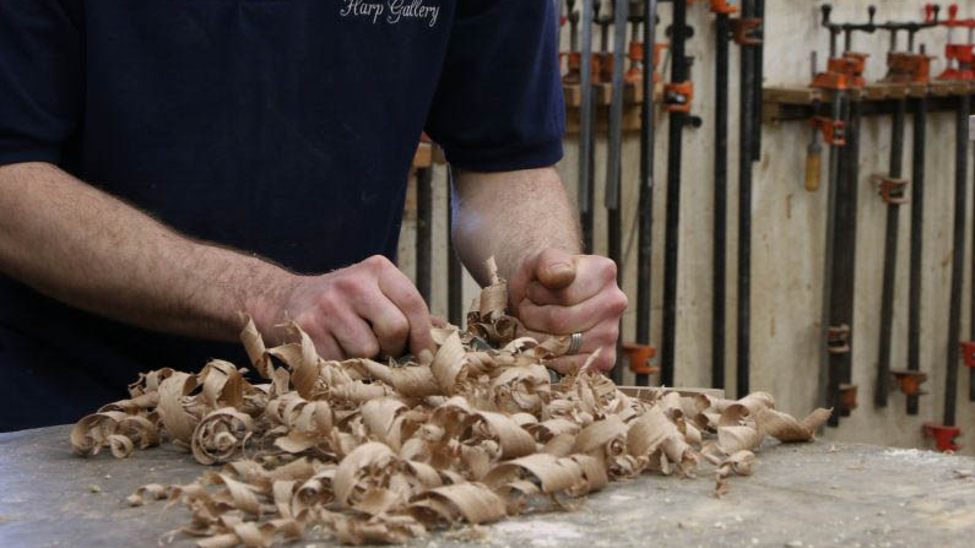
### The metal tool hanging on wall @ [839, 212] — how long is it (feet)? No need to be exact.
2 feet.

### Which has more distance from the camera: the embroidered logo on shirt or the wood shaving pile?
The embroidered logo on shirt.

